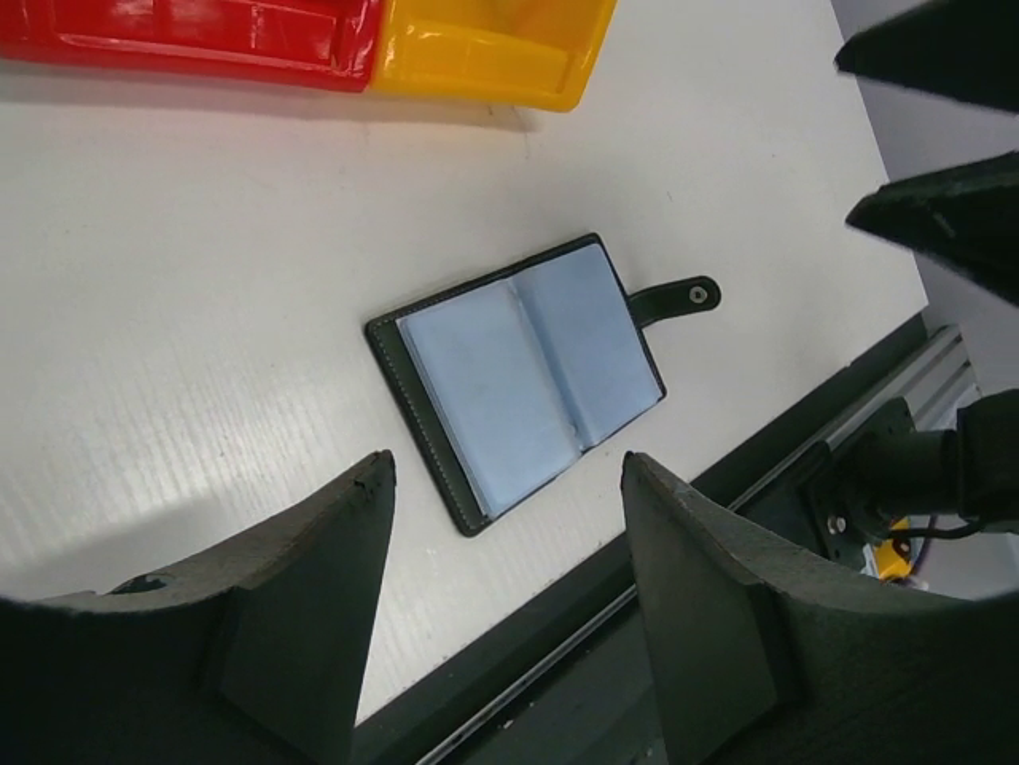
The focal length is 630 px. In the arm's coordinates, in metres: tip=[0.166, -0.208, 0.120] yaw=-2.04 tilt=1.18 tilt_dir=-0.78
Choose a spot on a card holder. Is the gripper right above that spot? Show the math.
Card holder: pixel (518, 367)
Spot straight below the gripper: (331, 482)
Offset right in the picture ≈ 0.084 m
Offset up in the picture ≈ 0.056 m
Picture right, in the arm's axes = (cos(yaw), sin(yaw)) = (cos(-2.04), sin(-2.04)) = (-0.452, -0.892)
Picture up, in the arm's axes = (-sin(yaw), cos(yaw)) = (0.892, -0.452)
Move = offset right · picture right + offset up · picture up = 0.084 · (-0.452, -0.892) + 0.056 · (0.892, -0.452) = (0.012, -0.100) m
Target = tip + move = (0.166, -0.208) + (0.012, -0.100) = (0.178, -0.308) m
Distance to move = √(0.012² + (-0.100)²) = 0.101 m
Lined up (within 0.02 m)? 0.101 ≥ 0.02, so no
